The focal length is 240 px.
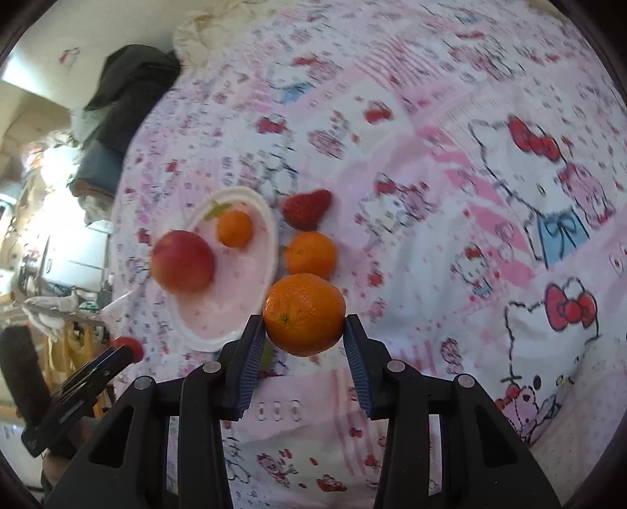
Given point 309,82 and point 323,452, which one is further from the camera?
point 309,82

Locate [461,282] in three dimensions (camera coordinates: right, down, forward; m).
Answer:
(0.109, 0.015, 0.141)

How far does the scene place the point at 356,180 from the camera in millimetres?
207

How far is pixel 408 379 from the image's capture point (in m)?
0.069

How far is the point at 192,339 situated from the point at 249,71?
1.626 feet

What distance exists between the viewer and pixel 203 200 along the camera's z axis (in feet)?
1.068

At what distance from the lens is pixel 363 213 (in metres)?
0.199

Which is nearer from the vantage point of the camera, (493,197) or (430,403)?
(430,403)

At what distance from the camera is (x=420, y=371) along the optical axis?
14.3cm

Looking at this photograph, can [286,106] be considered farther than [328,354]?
Yes

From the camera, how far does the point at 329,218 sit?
217 millimetres

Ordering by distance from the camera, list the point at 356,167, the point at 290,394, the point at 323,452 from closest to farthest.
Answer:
the point at 323,452 < the point at 290,394 < the point at 356,167

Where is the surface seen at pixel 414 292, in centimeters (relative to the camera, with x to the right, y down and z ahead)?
(7.8, 2.2, 15.7)

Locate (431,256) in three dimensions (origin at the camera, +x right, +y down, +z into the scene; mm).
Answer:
(91, -3, 156)

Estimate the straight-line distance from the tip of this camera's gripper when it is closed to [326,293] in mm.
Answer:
26

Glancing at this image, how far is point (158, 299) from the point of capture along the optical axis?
1.035ft

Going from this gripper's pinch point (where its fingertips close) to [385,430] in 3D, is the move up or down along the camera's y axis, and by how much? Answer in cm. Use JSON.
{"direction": "down", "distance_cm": 8.5}

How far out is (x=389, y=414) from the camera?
0.063 metres

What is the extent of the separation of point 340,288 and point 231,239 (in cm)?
13.3

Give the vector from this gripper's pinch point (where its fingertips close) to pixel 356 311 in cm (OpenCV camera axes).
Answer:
(3.9, 0.3, 5.1)

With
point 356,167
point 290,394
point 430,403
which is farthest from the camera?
point 356,167

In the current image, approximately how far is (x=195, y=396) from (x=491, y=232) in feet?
0.615

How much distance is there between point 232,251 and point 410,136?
233mm

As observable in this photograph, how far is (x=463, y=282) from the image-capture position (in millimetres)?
140

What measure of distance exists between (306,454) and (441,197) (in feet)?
0.772

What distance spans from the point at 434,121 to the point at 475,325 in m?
0.180

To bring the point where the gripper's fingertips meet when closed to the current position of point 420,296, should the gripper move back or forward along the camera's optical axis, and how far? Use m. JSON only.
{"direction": "forward", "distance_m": 0.025}
